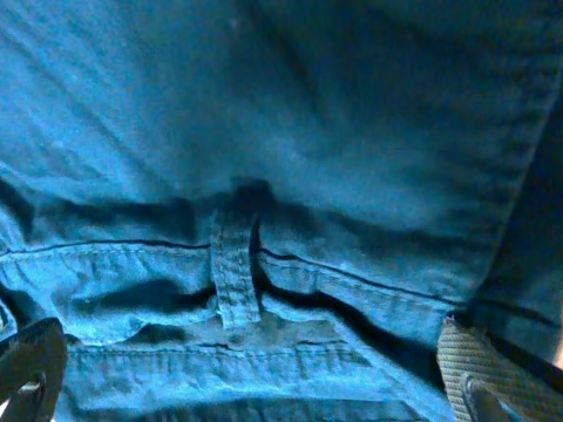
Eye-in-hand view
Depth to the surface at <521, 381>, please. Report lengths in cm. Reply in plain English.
It's about 7.2cm away.
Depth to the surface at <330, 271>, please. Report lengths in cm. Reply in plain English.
It's about 10.1cm away.
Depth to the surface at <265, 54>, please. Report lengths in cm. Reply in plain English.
It's about 8.5cm away.
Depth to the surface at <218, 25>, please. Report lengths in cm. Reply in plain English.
It's about 8.2cm away.
